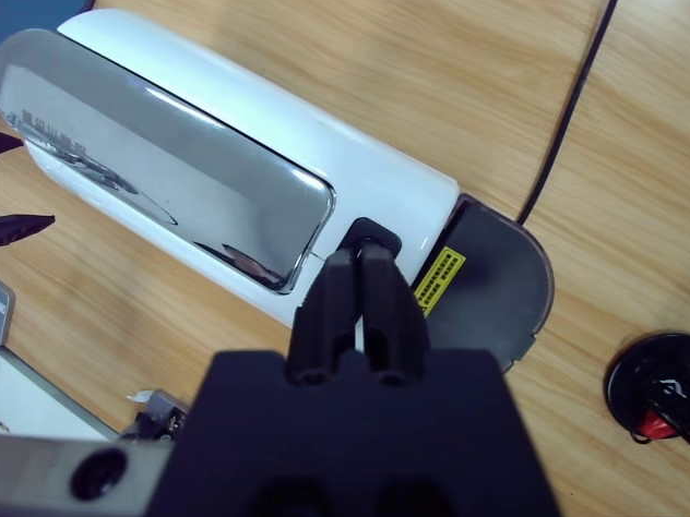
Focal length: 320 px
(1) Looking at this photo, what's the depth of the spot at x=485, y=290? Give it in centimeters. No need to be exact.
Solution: Around 16 centimeters.
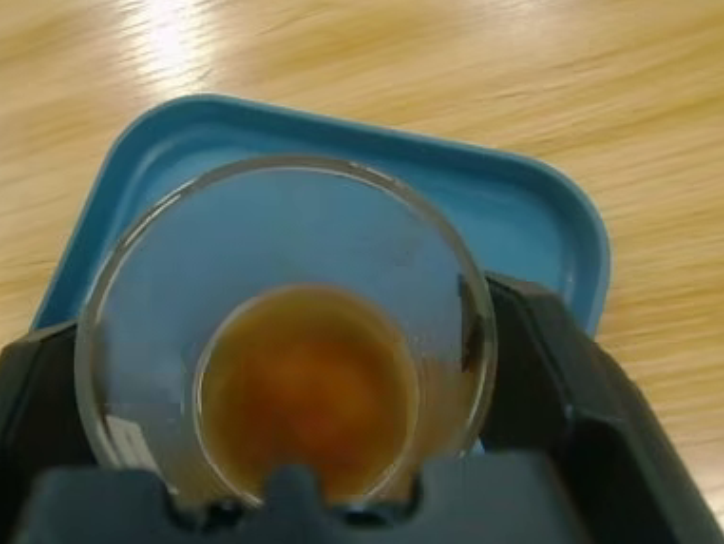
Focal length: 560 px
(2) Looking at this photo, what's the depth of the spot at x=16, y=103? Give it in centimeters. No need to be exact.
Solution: Around 24 centimeters.
